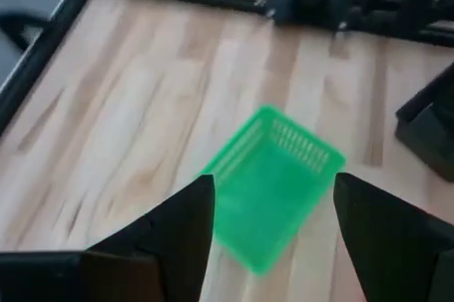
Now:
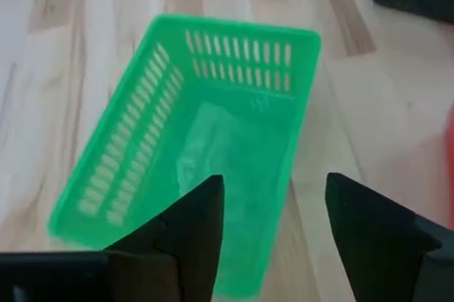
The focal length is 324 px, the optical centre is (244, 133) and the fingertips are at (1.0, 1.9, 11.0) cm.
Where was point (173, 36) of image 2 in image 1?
[267, 118]
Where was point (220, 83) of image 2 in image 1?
[281, 147]
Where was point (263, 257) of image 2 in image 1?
[275, 252]
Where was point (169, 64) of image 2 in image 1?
[258, 128]
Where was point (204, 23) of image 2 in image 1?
[287, 120]
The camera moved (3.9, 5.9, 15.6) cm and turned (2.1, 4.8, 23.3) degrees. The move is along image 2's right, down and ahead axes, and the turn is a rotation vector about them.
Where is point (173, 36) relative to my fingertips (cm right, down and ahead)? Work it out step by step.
Match in image 1: (267, 118)
Lens distortion: small
Without the rotation = (267, 118) rotated by (-2.1, -4.8, -23.3) degrees = (235, 127)
Disparity in y = 127 - 36 = 91 px
Pixels from centre = 127 - 133 = -6 px
Depth = (focal length × move down - pixels from centre × move ahead) / disparity = (324 × 5.9 - (-6) × 15.6) / 91 = (1911.6 - (-93.6)) / 91 = 2005.2 / 91 = 22.0 cm
Right of the camera = (x - centre x) × depth / focal length = (173 - 244) × 22.0 / 324 = -4.8 cm
Down from the camera = (y - centre y) × depth / focal length = (36 - 133) × 22.0 / 324 = -6.6 cm
From the fingertips = (right, down, depth) - fingertips = (-4.8, -6.6, 22.0) - (1.0, 1.9, 11.0) = (-5.8, -8.5, 11.0) cm
Between the fingers? no
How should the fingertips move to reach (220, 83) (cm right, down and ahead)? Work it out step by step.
Match in image 1: (281, 147)
Lens distortion: small
Without the rotation = (281, 147) rotated by (-2.1, -4.8, -23.3) degrees = (259, 148)
Disparity in y = 148 - 83 = 65 px
Pixels from centre = 148 - 133 = 15 px
Depth = (focal length × move down - pixels from centre × move ahead) / disparity = (324 × 5.9 - 15 × 15.6) / 65 = (1911.6 - 234) / 65 = 1677.6 / 65 = 25.8 cm
Right of the camera = (x - centre x) × depth / focal length = (220 - 244) × 25.8 / 324 = -1.9 cm
Down from the camera = (y - centre y) × depth / focal length = (83 - 133) × 25.8 / 324 = -4.0 cm
From the fingertips = (right, down, depth) - fingertips = (-1.9, -4.0, 25.8) - (1.0, 1.9, 11.0) = (-2.9, -5.9, 14.8) cm
Between the fingers? no
